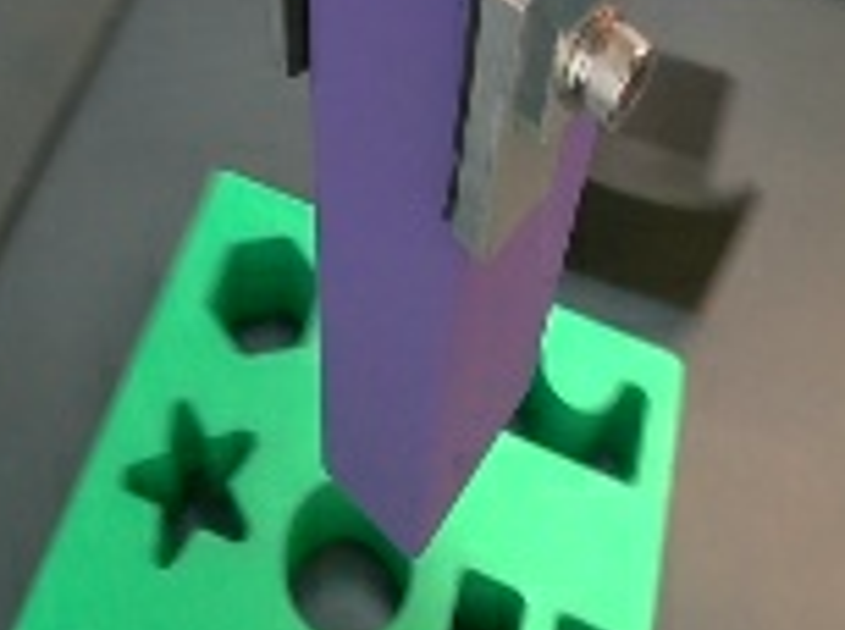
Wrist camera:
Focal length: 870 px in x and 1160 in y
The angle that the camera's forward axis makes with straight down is 33°.
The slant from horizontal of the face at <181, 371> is 0°.
